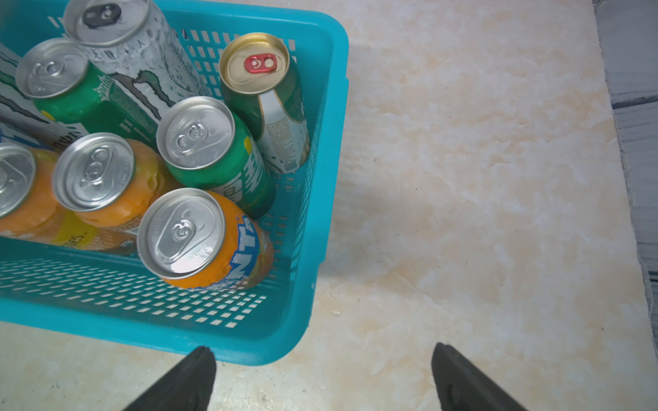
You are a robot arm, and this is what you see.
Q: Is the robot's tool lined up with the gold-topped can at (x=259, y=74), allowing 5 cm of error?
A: no
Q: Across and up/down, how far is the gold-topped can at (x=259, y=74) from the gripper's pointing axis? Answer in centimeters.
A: 5.0 left and 10.0 up
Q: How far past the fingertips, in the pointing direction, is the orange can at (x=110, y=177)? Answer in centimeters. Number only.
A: 8.1
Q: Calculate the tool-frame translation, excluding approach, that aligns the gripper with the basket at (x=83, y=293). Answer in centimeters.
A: 18.3 left and 3.7 down
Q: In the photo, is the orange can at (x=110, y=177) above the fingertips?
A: yes
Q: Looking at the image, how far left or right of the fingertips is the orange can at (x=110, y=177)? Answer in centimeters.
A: 14.1 left
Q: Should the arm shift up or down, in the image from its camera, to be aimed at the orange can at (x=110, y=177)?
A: up
